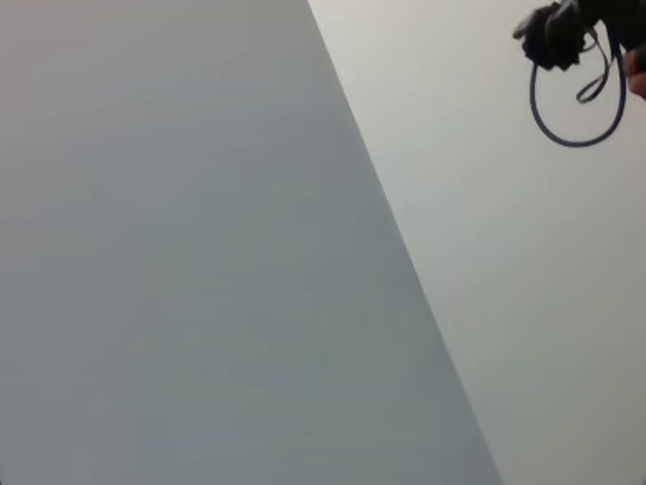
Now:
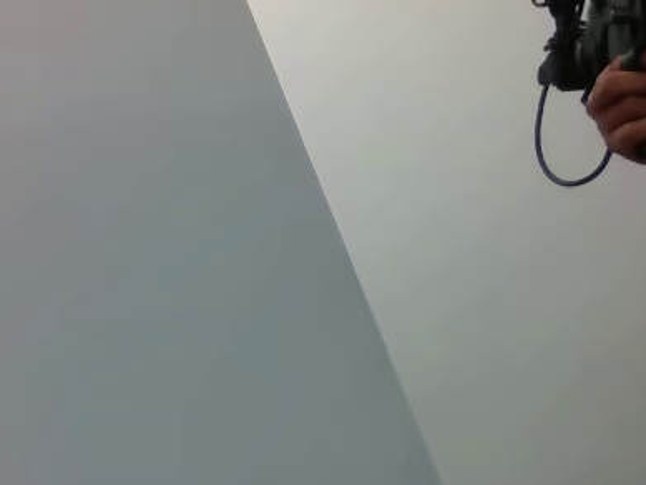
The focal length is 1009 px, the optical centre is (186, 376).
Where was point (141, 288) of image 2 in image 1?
[204, 284]
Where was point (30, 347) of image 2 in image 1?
[97, 341]
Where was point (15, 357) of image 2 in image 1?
[82, 350]
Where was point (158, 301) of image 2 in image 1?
[219, 297]
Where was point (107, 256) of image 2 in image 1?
[170, 253]
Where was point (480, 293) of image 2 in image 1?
[541, 290]
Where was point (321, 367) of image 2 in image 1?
[378, 362]
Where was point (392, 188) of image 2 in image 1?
[453, 186]
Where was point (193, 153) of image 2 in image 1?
[255, 153]
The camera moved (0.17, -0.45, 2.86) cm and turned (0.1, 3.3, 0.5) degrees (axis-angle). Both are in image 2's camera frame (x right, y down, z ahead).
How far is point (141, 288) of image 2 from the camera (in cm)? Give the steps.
Same point in image 1: (204, 284)
Lens distortion: small
Without the rotation = (204, 284) rotated by (-0.1, -3.3, -0.5) degrees = (145, 286)
Parallax in x = 145 − 141 = 4 px, too small to triangulate
Depth by eye ≈ 84.0 cm
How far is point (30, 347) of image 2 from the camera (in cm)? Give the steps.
Same point in image 1: (97, 341)
Lens distortion: small
Without the rotation = (97, 341) rotated by (-0.1, -3.3, -0.5) degrees = (38, 344)
Parallax in x = 38 − 30 = 8 px, too small to triangulate
Depth by eye ≈ 81.7 cm
